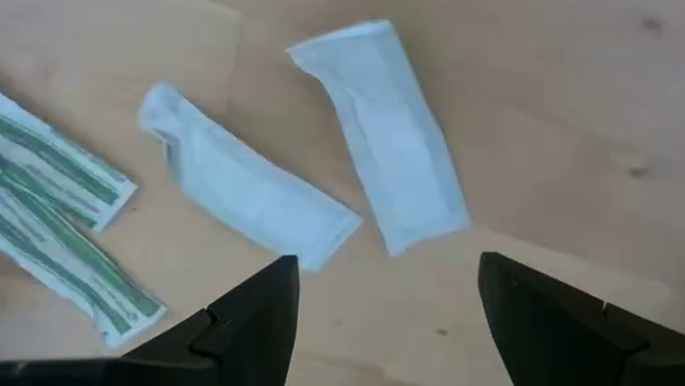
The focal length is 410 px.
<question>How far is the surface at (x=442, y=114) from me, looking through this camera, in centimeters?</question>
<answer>That's 14.0cm.</answer>
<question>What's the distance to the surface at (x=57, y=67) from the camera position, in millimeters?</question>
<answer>Depth: 138mm.</answer>
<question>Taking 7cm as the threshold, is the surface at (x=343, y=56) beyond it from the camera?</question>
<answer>yep</answer>
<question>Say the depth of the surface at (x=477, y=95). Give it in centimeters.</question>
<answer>The surface at (x=477, y=95) sits about 13.6cm away.</answer>
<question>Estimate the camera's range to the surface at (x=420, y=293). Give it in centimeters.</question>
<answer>Around 17.6cm.</answer>
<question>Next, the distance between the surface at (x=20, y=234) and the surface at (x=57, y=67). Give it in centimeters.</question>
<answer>Roughly 7.5cm in a straight line.</answer>
